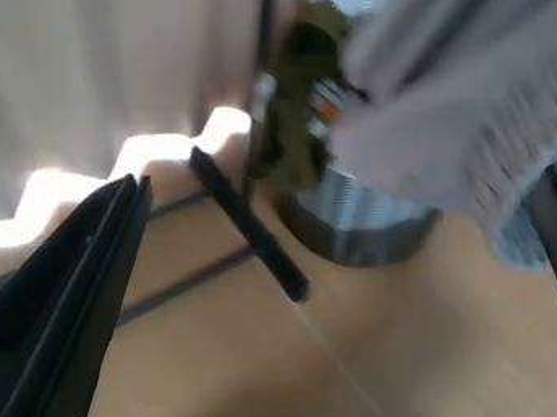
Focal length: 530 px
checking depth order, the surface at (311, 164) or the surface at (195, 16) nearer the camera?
surface at (311, 164)

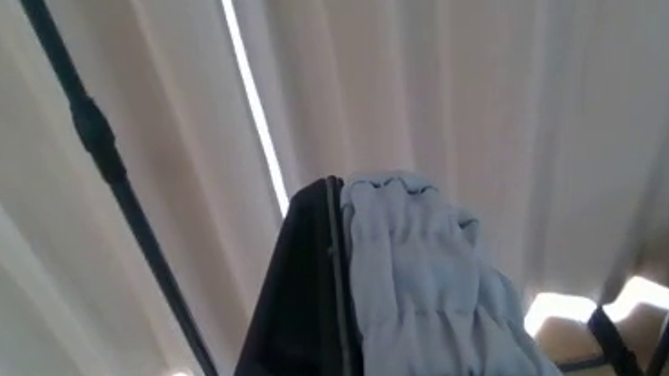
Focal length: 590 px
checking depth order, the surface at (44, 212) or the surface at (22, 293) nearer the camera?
surface at (44, 212)

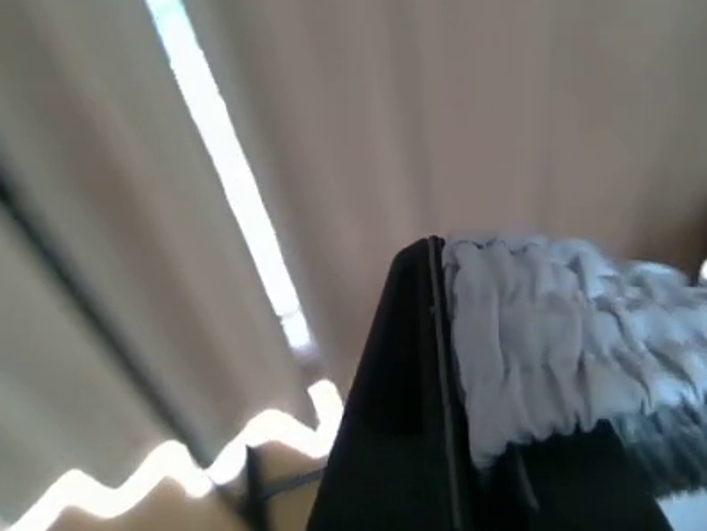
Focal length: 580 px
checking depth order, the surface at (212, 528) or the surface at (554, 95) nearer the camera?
surface at (554, 95)

